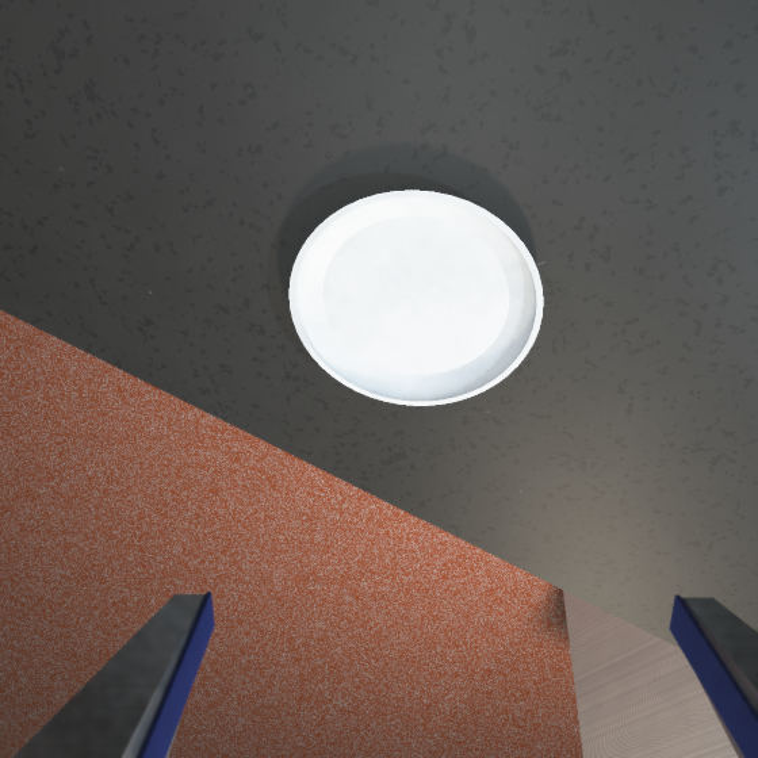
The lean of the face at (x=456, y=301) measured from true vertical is 90°.
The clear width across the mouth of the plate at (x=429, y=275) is 0.155 m.
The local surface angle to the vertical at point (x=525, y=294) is 60°.
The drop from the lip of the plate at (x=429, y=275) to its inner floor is 0.010 m.
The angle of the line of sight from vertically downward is 40°.
